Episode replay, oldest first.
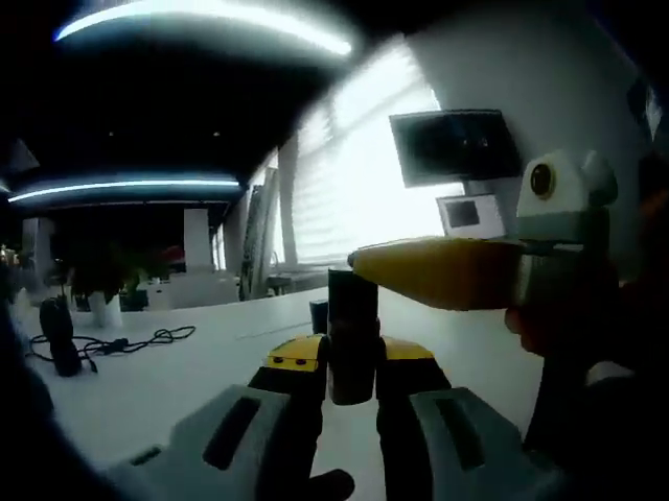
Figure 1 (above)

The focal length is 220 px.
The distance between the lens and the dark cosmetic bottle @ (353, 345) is 10.0 cm.
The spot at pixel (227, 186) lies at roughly 363.5 cm from the camera.
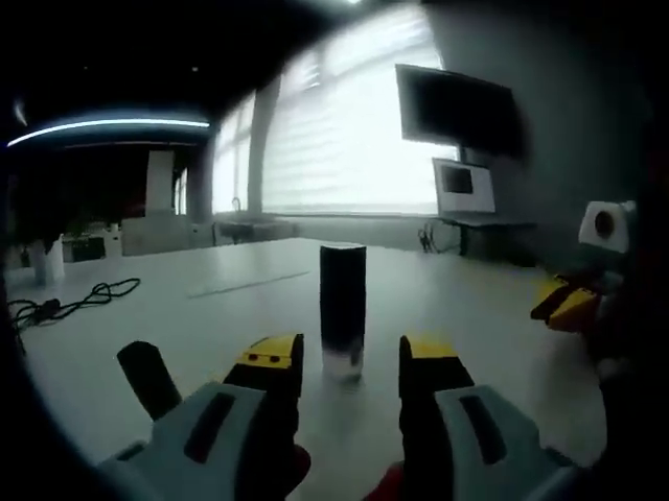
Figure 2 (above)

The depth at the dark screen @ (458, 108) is 68.2 cm.
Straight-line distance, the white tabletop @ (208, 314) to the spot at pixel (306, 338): 16.8 cm.
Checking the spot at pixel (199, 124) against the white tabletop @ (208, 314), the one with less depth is the white tabletop @ (208, 314).
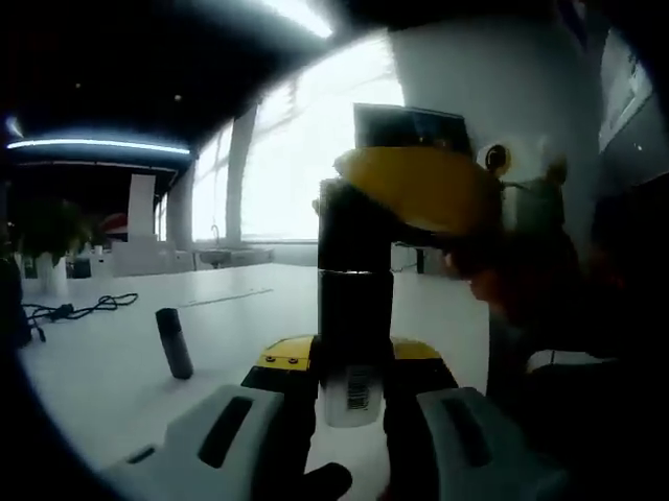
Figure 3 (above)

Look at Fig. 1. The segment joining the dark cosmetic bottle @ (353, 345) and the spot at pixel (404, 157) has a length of 90.7 cm.
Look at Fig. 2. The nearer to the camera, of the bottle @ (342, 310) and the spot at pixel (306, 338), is the bottle @ (342, 310).
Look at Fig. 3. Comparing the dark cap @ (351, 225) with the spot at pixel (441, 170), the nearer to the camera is the spot at pixel (441, 170).
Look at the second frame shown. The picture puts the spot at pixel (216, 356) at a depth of 19.0 cm.
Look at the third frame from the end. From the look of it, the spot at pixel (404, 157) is 86.9 cm from the camera.
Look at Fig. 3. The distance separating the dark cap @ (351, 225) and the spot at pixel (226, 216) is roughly 277.8 cm.
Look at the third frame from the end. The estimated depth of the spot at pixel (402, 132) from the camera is 86.6 cm.
